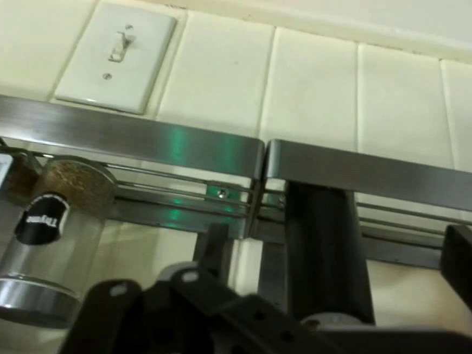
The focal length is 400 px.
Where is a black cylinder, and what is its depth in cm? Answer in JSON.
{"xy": [326, 262], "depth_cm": 18.0}
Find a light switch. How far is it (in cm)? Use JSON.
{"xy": [109, 75], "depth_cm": 32.3}
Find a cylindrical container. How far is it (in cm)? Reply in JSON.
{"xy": [32, 296], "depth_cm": 18.9}
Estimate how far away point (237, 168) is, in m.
0.202
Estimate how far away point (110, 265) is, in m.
0.256
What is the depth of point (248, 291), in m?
0.259
